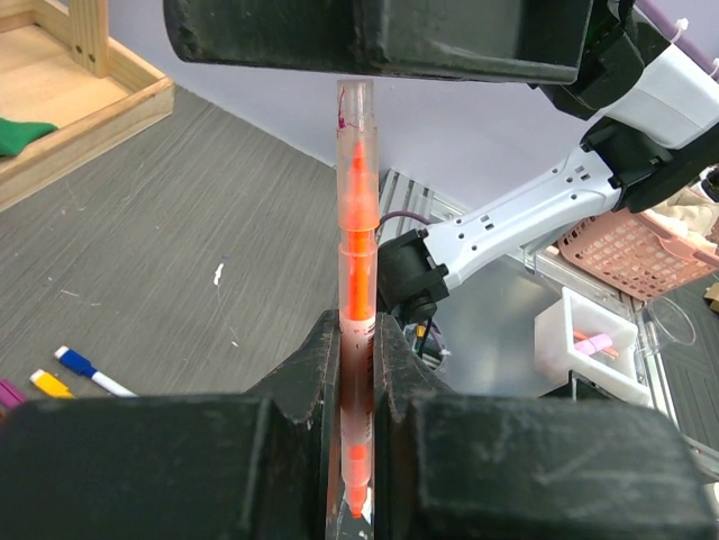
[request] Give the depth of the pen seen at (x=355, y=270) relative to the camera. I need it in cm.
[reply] 10.7 cm.
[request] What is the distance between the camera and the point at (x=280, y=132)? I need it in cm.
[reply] 73.0 cm.
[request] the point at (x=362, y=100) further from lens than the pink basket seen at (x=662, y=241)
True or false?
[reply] False.
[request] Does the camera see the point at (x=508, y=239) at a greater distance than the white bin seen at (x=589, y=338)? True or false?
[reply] False.
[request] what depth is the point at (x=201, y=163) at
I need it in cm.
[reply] 60.6 cm.
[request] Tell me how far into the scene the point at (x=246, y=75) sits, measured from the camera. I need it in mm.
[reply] 693 mm.
